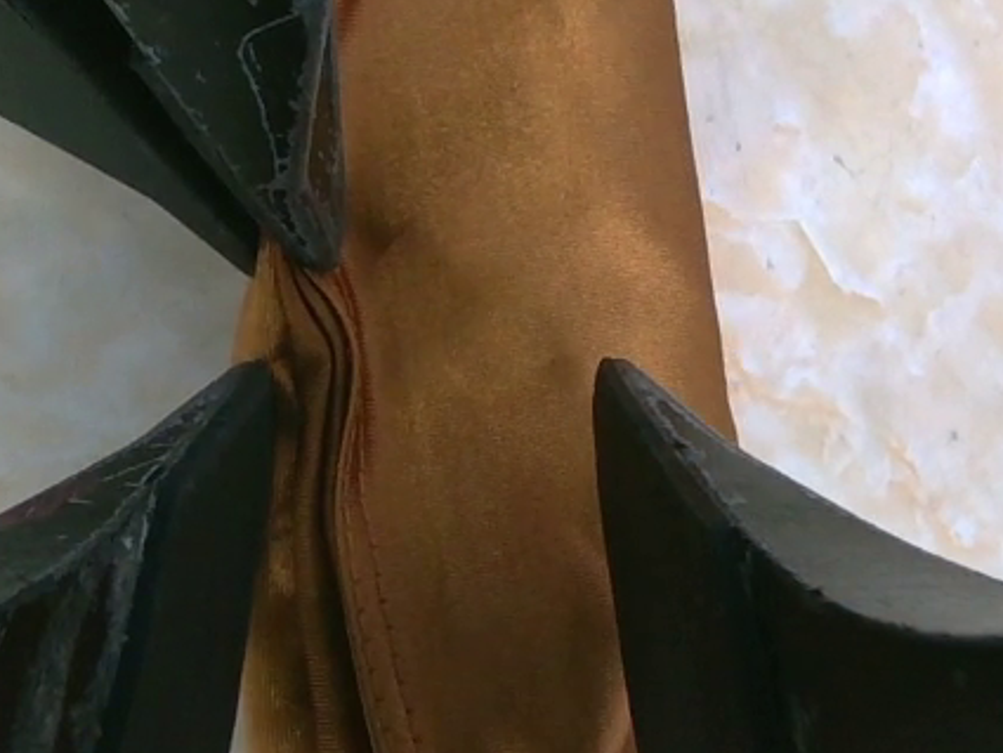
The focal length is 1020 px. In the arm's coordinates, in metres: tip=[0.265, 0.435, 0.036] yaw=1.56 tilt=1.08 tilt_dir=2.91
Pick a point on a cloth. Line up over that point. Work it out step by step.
Cloth: at (435, 690)
Where the gripper would land: (397, 386)
Offset right in the picture ≈ 0.007 m
Offset up in the picture ≈ -0.047 m
Picture right, in the arm's axes = (cos(yaw), sin(yaw)) = (cos(1.56), sin(1.56)) = (0.011, 1.000)
Picture up, in the arm's axes = (-sin(yaw), cos(yaw)) = (-1.000, 0.011)
Move = offset right × picture right + offset up × picture up = 0.007 × (0.011, 1.000) + (-0.047) × (-1.000, 0.011) = (0.047, 0.006) m
Target = tip + move = (0.265, 0.435) + (0.047, 0.006) = (0.312, 0.441) m
Distance to move = √(0.047² + 0.006²) = 0.047 m
Already lined up (within 0.02 m)? 0.047 ≥ 0.02, so no
